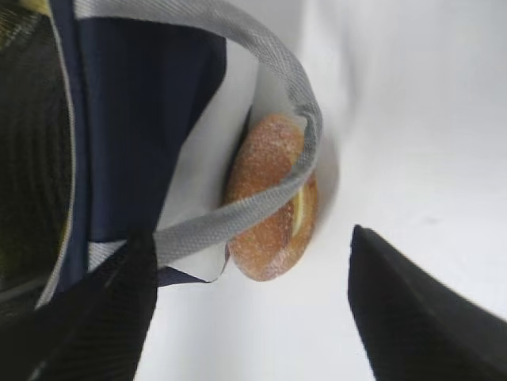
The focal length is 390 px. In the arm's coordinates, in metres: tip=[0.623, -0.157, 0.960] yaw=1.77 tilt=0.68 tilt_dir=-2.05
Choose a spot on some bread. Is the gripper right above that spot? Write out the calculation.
Bread: pixel (263, 240)
Where the gripper would land: (378, 207)
Offset right in the picture ~ -0.057 m
Offset up in the picture ~ -0.017 m
Picture right, in the arm's axes = (cos(yaw), sin(yaw)) = (cos(1.77), sin(1.77)) = (-0.198, 0.980)
Picture up, in the arm's axes = (-sin(yaw), cos(yaw)) = (-0.980, -0.198)
Move = offset right * picture right + offset up * picture up = -0.057 * (-0.198, 0.980) + (-0.017) * (-0.980, -0.198) = (0.028, -0.052) m
Goal = tip + move = (0.623, -0.157) + (0.028, -0.052) = (0.651, -0.209) m
Length of the move = sqrt(0.028**2 + (-0.052)**2) = 0.059 m
Lined up (within 0.02 m)? 0.059 >= 0.02, so no
